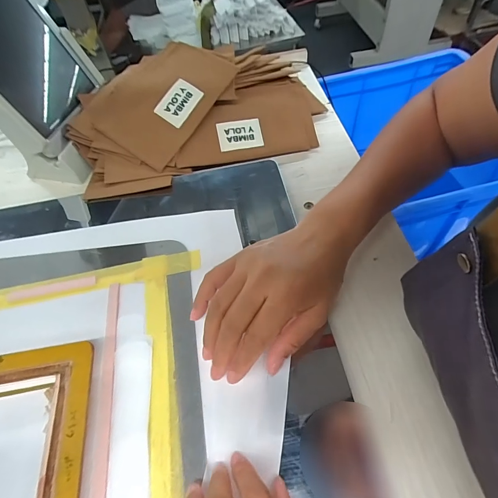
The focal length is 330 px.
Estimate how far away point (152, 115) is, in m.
0.441
